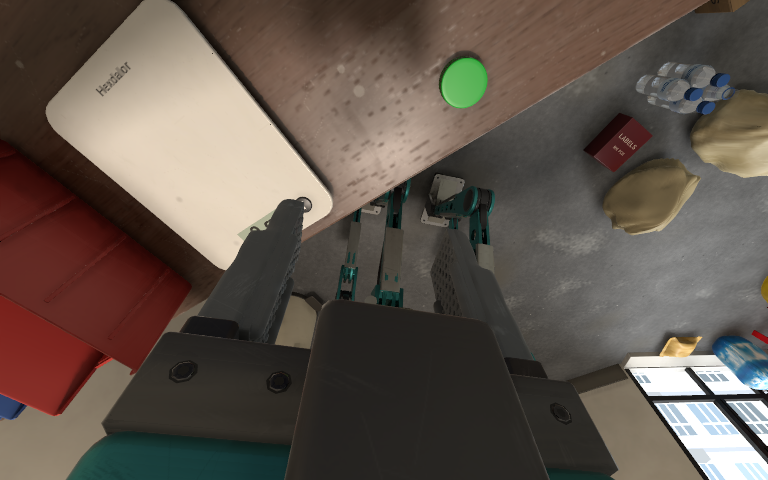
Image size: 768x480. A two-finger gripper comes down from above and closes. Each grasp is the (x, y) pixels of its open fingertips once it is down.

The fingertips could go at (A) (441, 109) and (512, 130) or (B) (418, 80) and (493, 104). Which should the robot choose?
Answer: B

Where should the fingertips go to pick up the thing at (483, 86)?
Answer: [[440, 113], [483, 46]]

